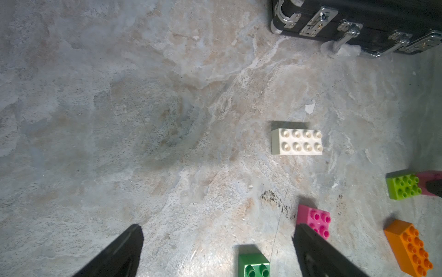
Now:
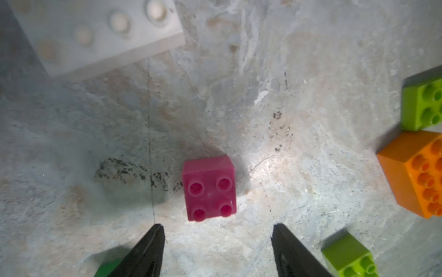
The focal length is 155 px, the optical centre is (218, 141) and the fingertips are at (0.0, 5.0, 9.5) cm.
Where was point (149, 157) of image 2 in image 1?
[285, 196]
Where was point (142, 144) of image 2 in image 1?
[284, 189]
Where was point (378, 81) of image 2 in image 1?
[382, 196]
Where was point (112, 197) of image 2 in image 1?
[262, 211]
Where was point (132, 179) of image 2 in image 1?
[274, 205]
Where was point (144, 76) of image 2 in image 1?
[294, 161]
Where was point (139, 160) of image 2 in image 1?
[280, 196]
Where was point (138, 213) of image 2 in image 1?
[270, 226]
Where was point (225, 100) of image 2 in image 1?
[321, 181]
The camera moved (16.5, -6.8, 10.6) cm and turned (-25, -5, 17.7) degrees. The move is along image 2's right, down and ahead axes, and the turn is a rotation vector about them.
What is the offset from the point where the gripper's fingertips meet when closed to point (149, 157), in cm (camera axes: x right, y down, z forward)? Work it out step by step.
Same point in image 1: (285, 196)
Lens distortion: small
Corrected for the turn = (285, 196) rotated by (25, 5, -17.7) degrees = (303, 103)
Parallax in x = 303 - 149 = 154 px
Pixels from centre = 303 - 218 = 85 px
Depth = (focal length * move right - pixels from centre * move ahead) / parallax = (155 * 16.5 - 85 * 10.6) / 154 = (2557.5 - 901) / 154 = 1656.5 / 154 = 10.8 cm
Right of the camera = (x - centre x) * depth / focal length = (149 - 218) * 10.8 / 155 = -4.8 cm
Down from the camera = (y - centre y) * depth / focal length = (157 - 141) * 10.8 / 155 = 1.1 cm
Offset = (right, down, depth) - fingertips = (-4.8, 1.1, 10.8) - (0.0, 5.0, 9.5) = (-4.8, -3.9, 1.3) cm
Between the fingers? no
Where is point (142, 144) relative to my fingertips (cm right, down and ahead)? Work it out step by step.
Same point in image 1: (284, 189)
Lens distortion: small
Corrected for the turn = (284, 189) rotated by (25, 5, -17.7) degrees = (301, 96)
Parallax in x = 301 - 142 = 159 px
Pixels from centre = 301 - 218 = 83 px
Depth = (focal length * move right - pixels from centre * move ahead) / parallax = (155 * 16.5 - 83 * 10.6) / 159 = (2557.5 - 879.8) / 159 = 1677.7 / 159 = 10.6 cm
Right of the camera = (x - centre x) * depth / focal length = (142 - 218) * 10.6 / 155 = -5.2 cm
Down from the camera = (y - centre y) * depth / focal length = (144 - 141) * 10.6 / 155 = 0.2 cm
Offset = (right, down, depth) - fingertips = (-5.2, 0.2, 10.6) - (0.0, 5.0, 9.5) = (-5.2, -4.8, 1.1) cm
Between the fingers? no
